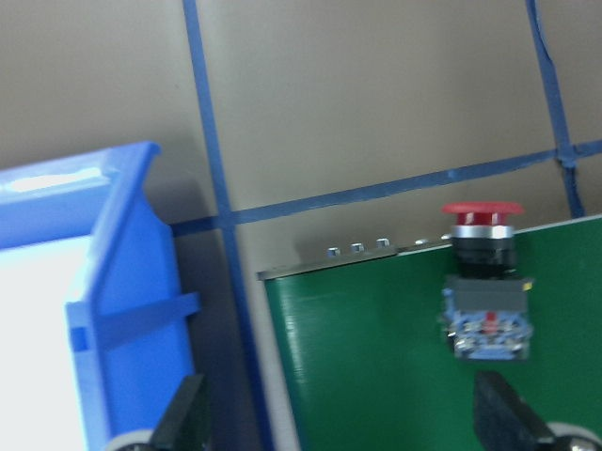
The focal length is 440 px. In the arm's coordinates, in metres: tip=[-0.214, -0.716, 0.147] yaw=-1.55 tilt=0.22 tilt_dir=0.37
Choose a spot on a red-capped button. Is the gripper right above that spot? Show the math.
Red-capped button: at (473, 213)
Spot straight below the gripper: (339, 344)
Offset right in the image: about 0.077 m
Offset up in the image: about 0.071 m
Image right, in the arm's axes = (cos(yaw), sin(yaw)) = (cos(-1.55), sin(-1.55)) = (0.021, -1.000)
Image up, in the arm's axes = (-sin(yaw), cos(yaw)) = (1.000, 0.021)
Move = offset right * image right + offset up * image up = 0.077 * (0.021, -1.000) + 0.071 * (1.000, 0.021) = (0.073, -0.076) m
Goal = tip + move = (-0.214, -0.716) + (0.073, -0.076) = (-0.141, -0.792) m
Length of the move = sqrt(0.073^2 + (-0.076)^2) = 0.105 m
Lined up (within 0.02 m)? 0.105 >= 0.02, so no
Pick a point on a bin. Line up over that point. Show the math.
Bin: at (97, 309)
Spot straight below the gripper: (339, 344)
Offset right in the image: about -0.103 m
Offset up in the image: about 0.027 m
Image right, in the arm's axes = (cos(yaw), sin(yaw)) = (cos(-1.55), sin(-1.55)) = (0.021, -1.000)
Image up, in the arm's axes = (-sin(yaw), cos(yaw)) = (1.000, 0.021)
Move = offset right * image right + offset up * image up = -0.103 * (0.021, -1.000) + 0.027 * (1.000, 0.021) = (0.025, 0.104) m
Goal = tip + move = (-0.214, -0.716) + (0.025, 0.104) = (-0.189, -0.612) m
Length of the move = sqrt(0.025^2 + 0.104^2) = 0.107 m
Lined up to begin with (within 0.02 m)? 0.107 >= 0.02, so no
